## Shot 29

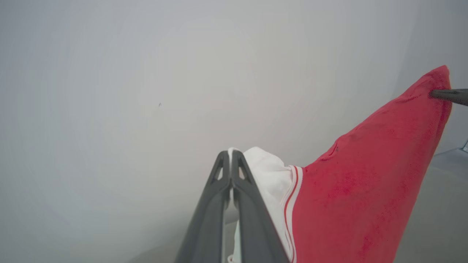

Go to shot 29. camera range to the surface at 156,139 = 17.5 in
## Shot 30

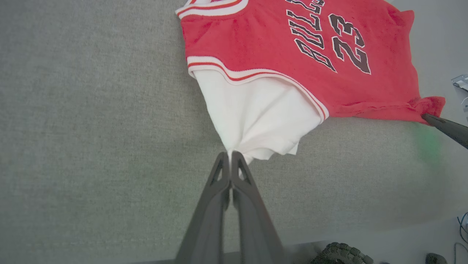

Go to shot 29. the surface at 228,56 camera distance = 15.9 in
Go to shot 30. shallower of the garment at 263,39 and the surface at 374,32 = The garment at 263,39
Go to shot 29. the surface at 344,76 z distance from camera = 18.6 in
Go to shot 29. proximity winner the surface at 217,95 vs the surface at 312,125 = The surface at 217,95
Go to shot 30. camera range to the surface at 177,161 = 6.5 in
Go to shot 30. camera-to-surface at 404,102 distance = 10.6 in
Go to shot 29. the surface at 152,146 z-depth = 17.8 in
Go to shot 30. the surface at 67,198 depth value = 5.4 in
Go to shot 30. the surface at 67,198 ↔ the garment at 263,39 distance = 9.4 in
